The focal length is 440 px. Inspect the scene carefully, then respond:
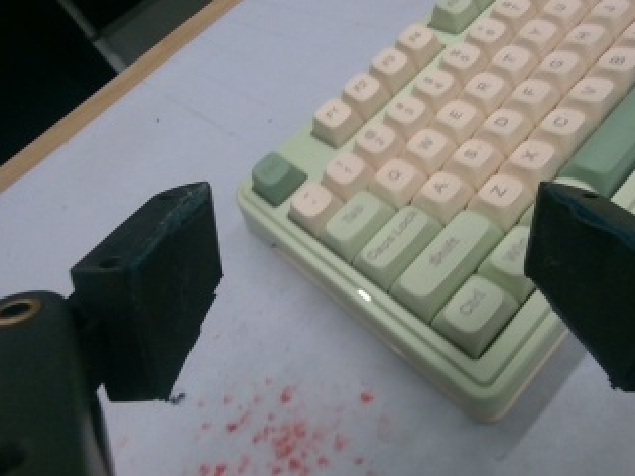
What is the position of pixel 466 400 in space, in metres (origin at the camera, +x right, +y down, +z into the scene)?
(0.045, 0.049, 0.129)

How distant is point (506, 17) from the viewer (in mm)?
192

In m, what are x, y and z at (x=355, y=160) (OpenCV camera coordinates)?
(0.016, -0.032, 0.177)

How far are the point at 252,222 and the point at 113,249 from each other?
0.128 metres

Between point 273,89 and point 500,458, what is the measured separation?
25.3 cm

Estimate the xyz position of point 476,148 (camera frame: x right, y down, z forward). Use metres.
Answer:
(0.061, -0.034, 0.162)

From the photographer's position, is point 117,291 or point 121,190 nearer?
point 117,291

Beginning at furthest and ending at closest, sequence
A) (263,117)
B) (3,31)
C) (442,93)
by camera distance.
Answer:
(3,31) → (263,117) → (442,93)

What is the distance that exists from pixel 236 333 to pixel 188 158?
14.1cm

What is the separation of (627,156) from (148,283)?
0.152 meters

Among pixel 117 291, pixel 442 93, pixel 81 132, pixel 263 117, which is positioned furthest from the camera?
pixel 81 132

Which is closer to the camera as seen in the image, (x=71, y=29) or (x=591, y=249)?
(x=591, y=249)

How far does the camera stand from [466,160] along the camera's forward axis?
0.161m

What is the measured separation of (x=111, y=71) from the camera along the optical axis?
1.522m

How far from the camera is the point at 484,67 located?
0.617ft

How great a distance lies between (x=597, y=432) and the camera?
12.3cm

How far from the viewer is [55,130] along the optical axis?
17.21 inches

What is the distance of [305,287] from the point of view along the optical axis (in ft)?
0.640

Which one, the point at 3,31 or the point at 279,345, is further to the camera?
the point at 3,31

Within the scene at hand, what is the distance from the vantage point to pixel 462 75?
7.34 inches

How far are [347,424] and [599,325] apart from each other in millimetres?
99

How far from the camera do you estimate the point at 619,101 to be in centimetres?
15.6

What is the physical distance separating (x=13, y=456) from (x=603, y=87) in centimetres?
19.3
